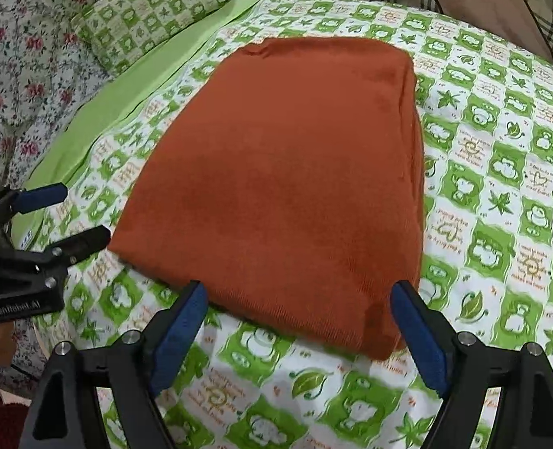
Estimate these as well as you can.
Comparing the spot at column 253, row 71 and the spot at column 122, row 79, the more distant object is the spot at column 122, row 79.
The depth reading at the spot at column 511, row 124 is 177 mm.
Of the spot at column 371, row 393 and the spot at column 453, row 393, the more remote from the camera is the spot at column 371, row 393.
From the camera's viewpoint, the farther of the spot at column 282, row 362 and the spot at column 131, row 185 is the spot at column 131, row 185.
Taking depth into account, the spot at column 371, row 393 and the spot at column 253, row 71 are 316 mm apart.
